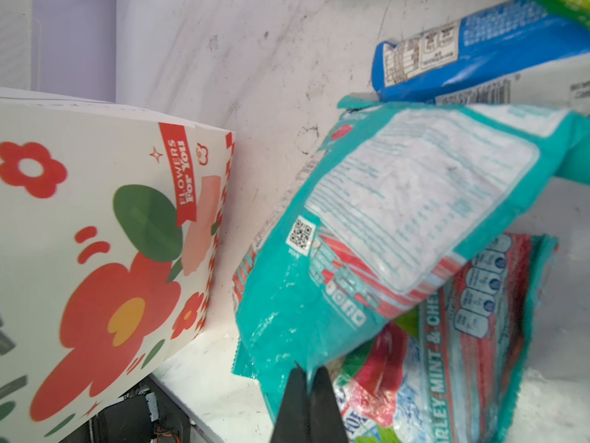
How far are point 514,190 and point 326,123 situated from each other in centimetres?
14.3

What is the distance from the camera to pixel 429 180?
88 millimetres

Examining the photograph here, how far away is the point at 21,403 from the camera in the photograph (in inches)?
6.21

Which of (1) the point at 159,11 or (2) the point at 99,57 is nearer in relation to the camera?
(1) the point at 159,11

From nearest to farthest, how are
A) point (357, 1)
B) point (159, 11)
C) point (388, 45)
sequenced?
point (388, 45) → point (357, 1) → point (159, 11)

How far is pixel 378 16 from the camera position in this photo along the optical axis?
17.1 centimetres

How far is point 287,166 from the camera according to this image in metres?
0.228

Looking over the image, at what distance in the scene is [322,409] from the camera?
2.86 inches

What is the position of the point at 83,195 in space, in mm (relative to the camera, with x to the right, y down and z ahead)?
(-109, -13, 150)

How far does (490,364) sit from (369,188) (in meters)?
0.082

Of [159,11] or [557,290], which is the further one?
[159,11]

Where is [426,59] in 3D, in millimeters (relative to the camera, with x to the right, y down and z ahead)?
(65, -75, 136)

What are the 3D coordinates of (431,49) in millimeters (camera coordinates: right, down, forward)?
(67, -79, 135)

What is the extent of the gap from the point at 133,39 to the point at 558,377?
27.13 inches

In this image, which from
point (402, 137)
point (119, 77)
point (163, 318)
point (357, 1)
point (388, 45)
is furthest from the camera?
point (119, 77)

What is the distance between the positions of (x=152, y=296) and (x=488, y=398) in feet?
0.693

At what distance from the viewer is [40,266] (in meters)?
0.142

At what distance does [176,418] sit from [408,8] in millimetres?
441

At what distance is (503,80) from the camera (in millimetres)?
113

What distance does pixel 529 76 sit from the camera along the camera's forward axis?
0.107 metres

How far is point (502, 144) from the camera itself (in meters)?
0.080

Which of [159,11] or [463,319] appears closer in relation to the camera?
[463,319]

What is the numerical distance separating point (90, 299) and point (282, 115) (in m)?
0.179
